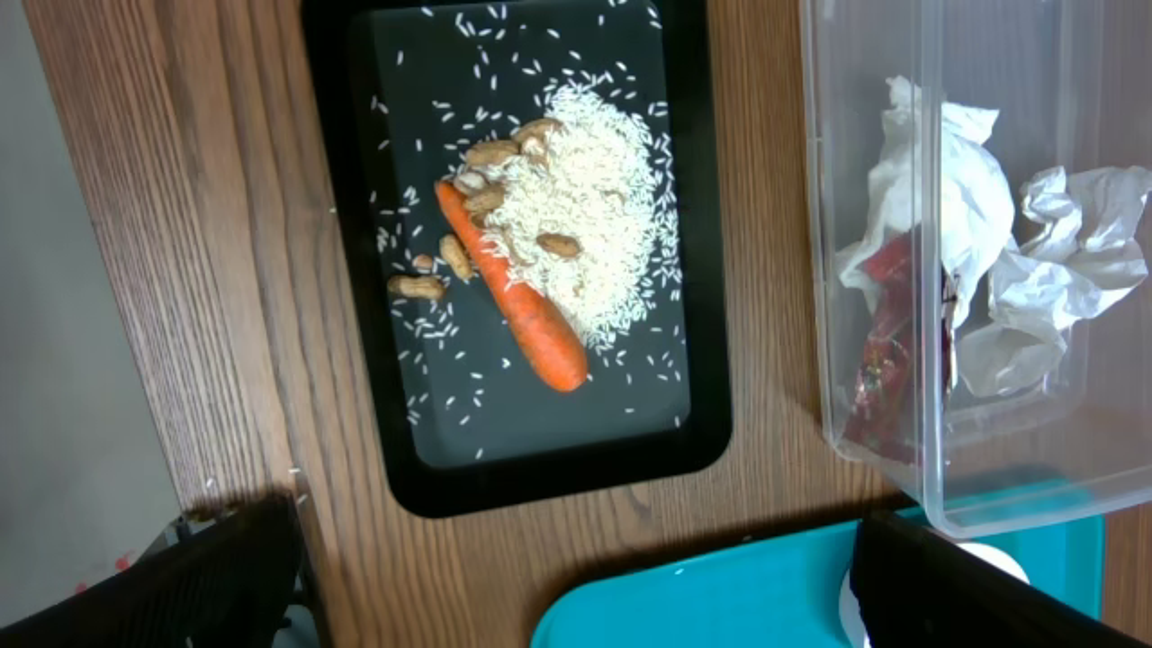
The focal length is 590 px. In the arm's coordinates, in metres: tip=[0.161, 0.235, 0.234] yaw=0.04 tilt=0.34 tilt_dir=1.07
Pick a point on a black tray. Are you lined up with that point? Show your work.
Black tray: at (641, 429)
Where the gripper would land: (498, 317)
Gap right in the image ~ 0.086 m
Gap up in the image ~ -0.071 m
Image right, in the arm's axes = (cos(yaw), sin(yaw)) = (cos(0.04), sin(0.04)) = (0.999, 0.040)
Image up, in the arm's axes = (-sin(yaw), cos(yaw)) = (-0.040, 0.999)
Move = gap right * image right + gap up * image up = 0.086 * (0.999, 0.040) + (-0.071) * (-0.040, 0.999) = (0.089, -0.067) m
Goal = tip + move = (0.161, 0.235) + (0.089, -0.067) = (0.250, 0.168) m
Distance to move = sqrt(0.089**2 + (-0.067)**2) = 0.111 m
Lined up (within 0.02 m)? 0.111 >= 0.02, so no
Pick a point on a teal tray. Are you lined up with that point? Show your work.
Teal tray: at (749, 594)
Where the gripper would land: (498, 317)
Gap right in the image ~ 0.165 m
Gap up in the image ~ -0.192 m
Image right, in the arm's axes = (cos(yaw), sin(yaw)) = (cos(0.04), sin(0.04)) = (0.999, 0.040)
Image up, in the arm's axes = (-sin(yaw), cos(yaw)) = (-0.040, 0.999)
Move = gap right * image right + gap up * image up = 0.165 * (0.999, 0.040) + (-0.192) * (-0.040, 0.999) = (0.173, -0.185) m
Goal = tip + move = (0.161, 0.235) + (0.173, -0.185) = (0.334, 0.050) m
Distance to move = sqrt(0.173**2 + (-0.185)**2) = 0.253 m
Lined up (within 0.02 m)? 0.253 >= 0.02, so no
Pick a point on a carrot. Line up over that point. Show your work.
Carrot: at (549, 344)
Where the gripper would land: (498, 317)
Gap right in the image ~ 0.027 m
Gap up in the image ~ -0.012 m
Image right, in the arm's axes = (cos(yaw), sin(yaw)) = (cos(0.04), sin(0.04)) = (0.999, 0.040)
Image up, in the arm's axes = (-sin(yaw), cos(yaw)) = (-0.040, 0.999)
Move = gap right * image right + gap up * image up = 0.027 * (0.999, 0.040) + (-0.012) * (-0.040, 0.999) = (0.027, -0.011) m
Goal = tip + move = (0.161, 0.235) + (0.027, -0.011) = (0.188, 0.224) m
Distance to move = sqrt(0.027**2 + (-0.011)**2) = 0.029 m
Lined up already (within 0.02 m)? 0.029 >= 0.02, so no
